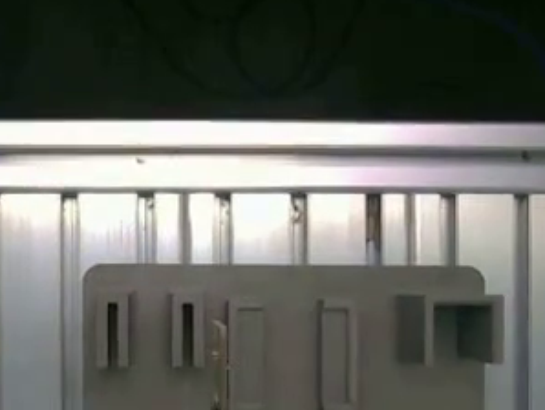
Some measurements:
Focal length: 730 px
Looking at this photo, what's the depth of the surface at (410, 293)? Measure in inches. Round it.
Roughly 15 in.
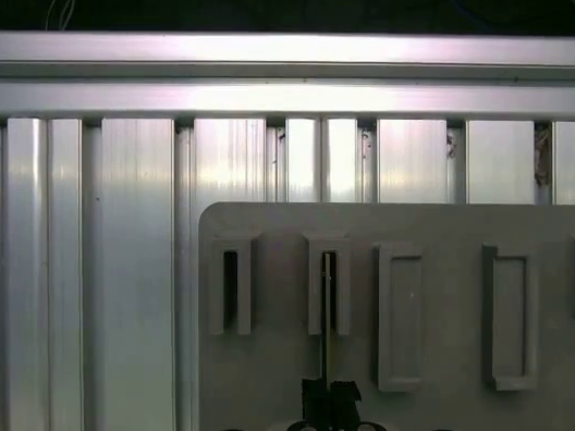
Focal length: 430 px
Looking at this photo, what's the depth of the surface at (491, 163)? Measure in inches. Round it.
Roughly 7 in.
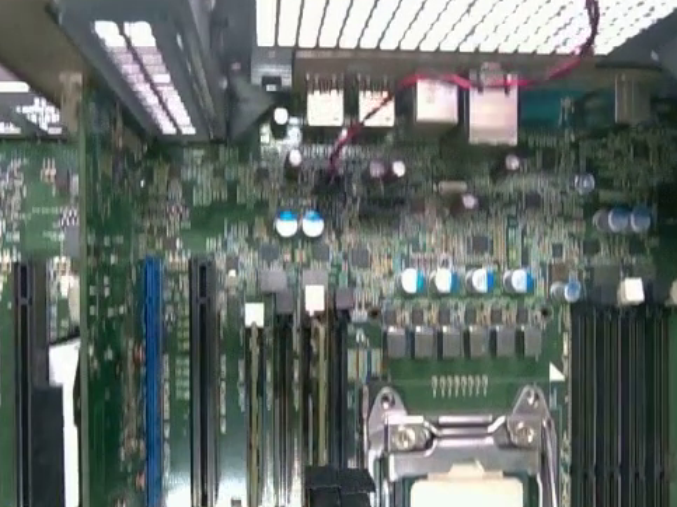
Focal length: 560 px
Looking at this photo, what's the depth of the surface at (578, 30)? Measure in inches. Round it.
Roughly 7 in.
